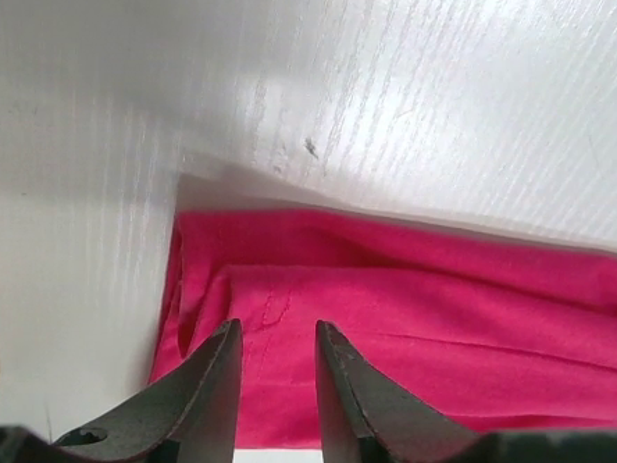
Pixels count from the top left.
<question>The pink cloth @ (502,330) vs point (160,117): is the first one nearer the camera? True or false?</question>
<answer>false</answer>
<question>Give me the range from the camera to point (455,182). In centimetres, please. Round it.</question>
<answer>18 centimetres</answer>
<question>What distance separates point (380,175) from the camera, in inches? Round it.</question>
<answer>7 inches</answer>
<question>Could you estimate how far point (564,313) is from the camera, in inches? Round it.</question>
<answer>8 inches</answer>
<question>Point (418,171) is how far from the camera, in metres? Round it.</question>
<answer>0.18 metres</answer>
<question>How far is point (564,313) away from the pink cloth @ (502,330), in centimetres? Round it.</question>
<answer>2 centimetres</answer>
